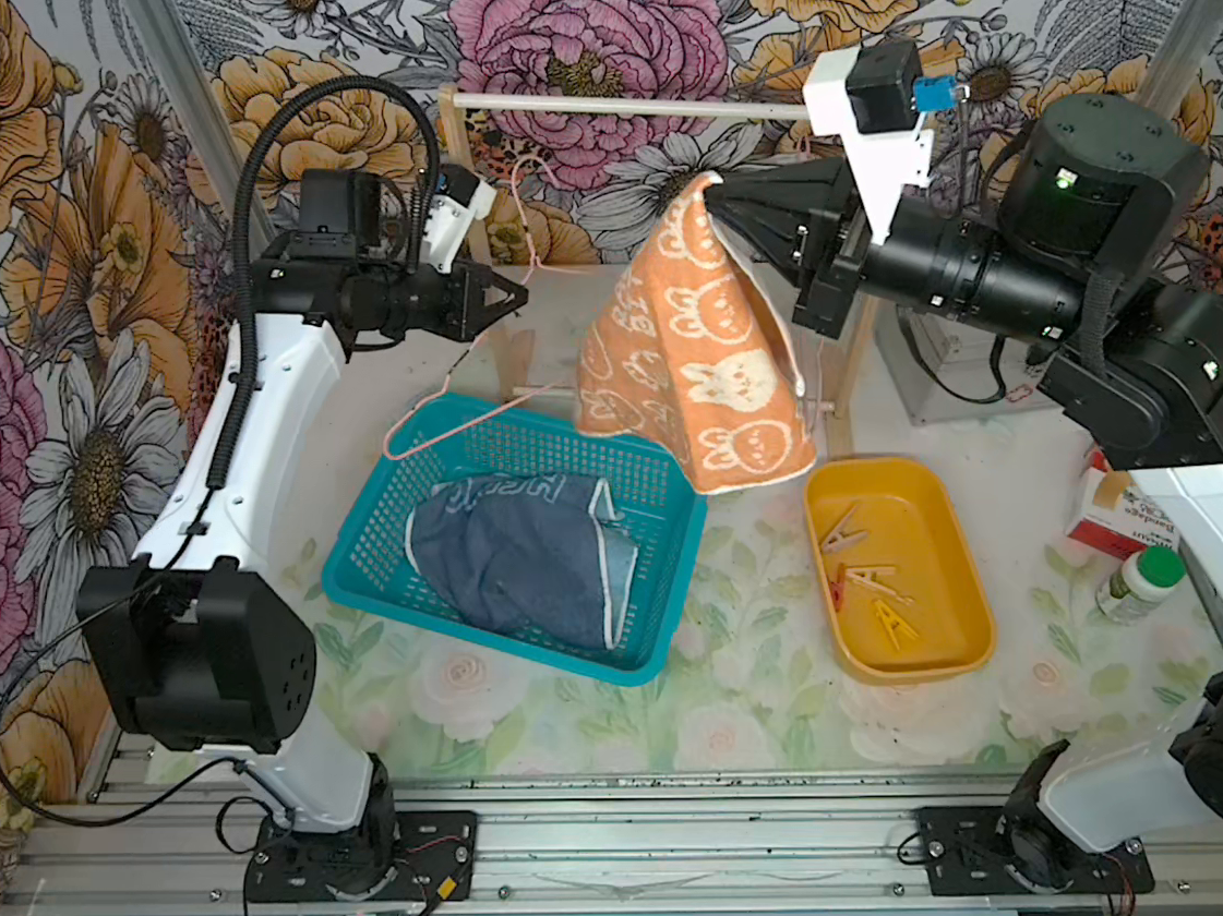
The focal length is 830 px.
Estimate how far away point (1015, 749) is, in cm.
81.7
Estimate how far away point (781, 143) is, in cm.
110.9
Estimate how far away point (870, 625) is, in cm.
88.4
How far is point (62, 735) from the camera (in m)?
0.813
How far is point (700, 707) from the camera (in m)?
0.843
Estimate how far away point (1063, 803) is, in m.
0.625
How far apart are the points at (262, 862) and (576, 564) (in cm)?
38.3
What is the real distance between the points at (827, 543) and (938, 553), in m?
0.126
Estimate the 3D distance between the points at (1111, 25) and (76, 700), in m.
1.358
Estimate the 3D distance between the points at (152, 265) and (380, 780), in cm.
63.5
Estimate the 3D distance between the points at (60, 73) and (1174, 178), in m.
0.944
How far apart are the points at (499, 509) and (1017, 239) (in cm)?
67.1
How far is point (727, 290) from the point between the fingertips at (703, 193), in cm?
6.4
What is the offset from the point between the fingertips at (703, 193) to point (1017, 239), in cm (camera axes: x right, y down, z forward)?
14.0, 3.8, -8.9
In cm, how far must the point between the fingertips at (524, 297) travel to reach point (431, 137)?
18.3
